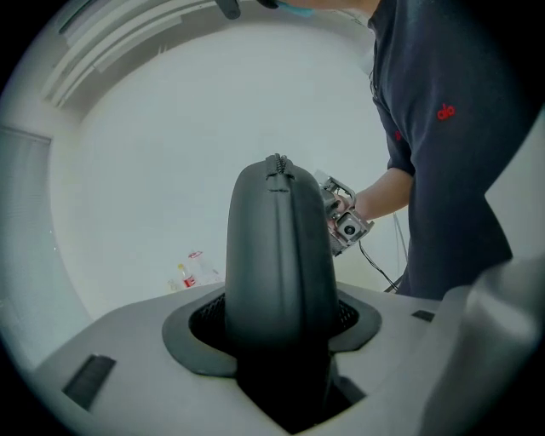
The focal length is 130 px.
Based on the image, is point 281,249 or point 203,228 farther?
point 203,228

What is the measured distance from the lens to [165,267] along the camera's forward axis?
1.860 ft

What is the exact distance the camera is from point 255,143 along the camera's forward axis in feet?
1.920

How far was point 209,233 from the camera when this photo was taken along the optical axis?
596 mm

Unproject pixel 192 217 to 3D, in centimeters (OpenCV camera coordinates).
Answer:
(-40.1, 0.1, 57.4)

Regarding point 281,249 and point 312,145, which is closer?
point 281,249

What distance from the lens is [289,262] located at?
0.064 m

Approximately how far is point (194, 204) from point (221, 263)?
0.328 metres

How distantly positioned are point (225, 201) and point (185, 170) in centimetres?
26.4

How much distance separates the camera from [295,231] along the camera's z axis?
69 mm

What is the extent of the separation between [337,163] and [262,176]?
0.723 meters

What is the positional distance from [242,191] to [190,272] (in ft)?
2.393

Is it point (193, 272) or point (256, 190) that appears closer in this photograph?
point (256, 190)

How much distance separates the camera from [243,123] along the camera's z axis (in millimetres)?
565

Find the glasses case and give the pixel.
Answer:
(280, 248)

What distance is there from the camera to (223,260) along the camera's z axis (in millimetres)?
617

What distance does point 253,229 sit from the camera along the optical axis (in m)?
0.072

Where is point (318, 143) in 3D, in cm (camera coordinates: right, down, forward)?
(24.3, -40.3, 62.4)
